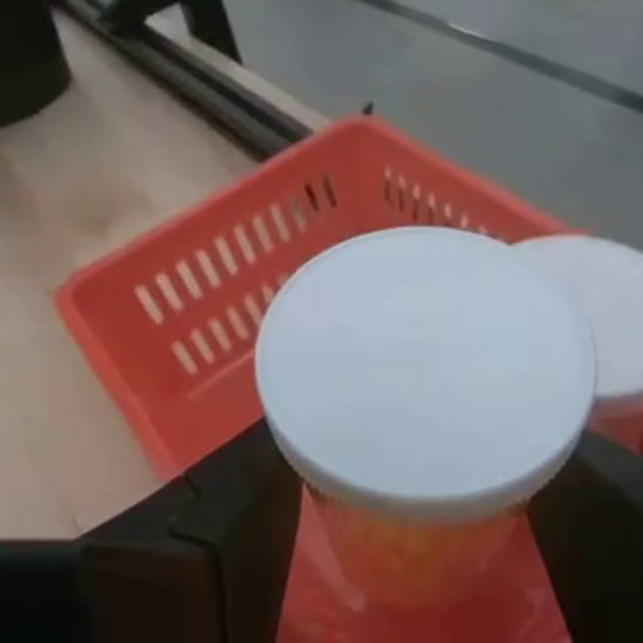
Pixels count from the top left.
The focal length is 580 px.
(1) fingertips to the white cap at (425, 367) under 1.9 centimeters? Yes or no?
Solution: No.
